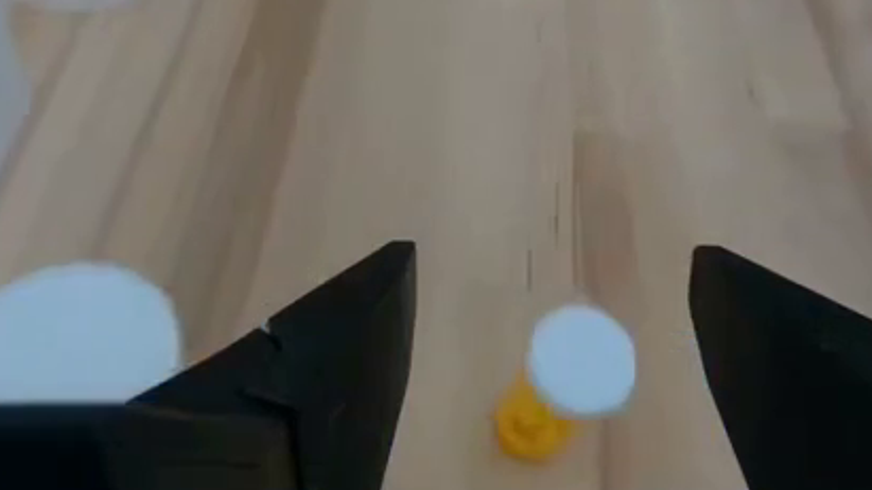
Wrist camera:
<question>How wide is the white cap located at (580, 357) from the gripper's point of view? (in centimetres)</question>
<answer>2.7 centimetres</answer>
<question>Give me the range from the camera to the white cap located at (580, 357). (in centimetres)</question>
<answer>16.6 centimetres</answer>
